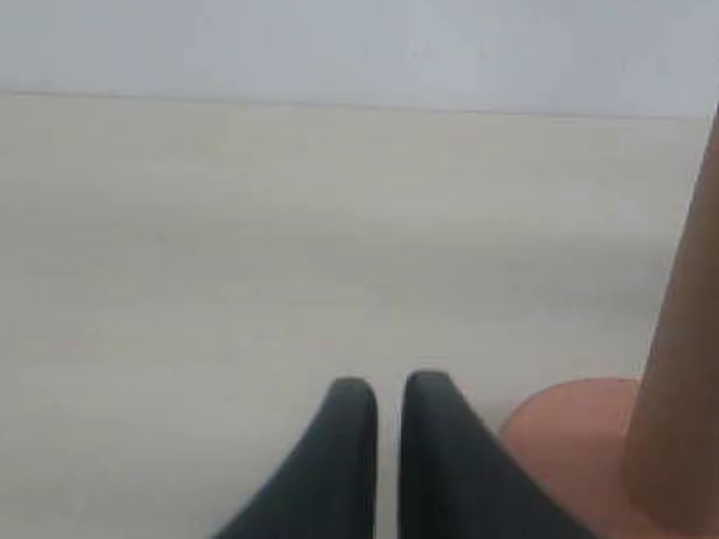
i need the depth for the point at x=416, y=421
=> About 0.102 meters
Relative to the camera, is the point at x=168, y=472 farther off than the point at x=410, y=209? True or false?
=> False
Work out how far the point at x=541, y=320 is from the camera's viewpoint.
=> About 0.459 meters
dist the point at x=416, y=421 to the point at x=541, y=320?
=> About 0.368 meters
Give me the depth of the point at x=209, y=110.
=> About 0.658 meters
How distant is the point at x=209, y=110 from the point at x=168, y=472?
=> About 0.361 meters
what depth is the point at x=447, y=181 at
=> About 0.586 meters
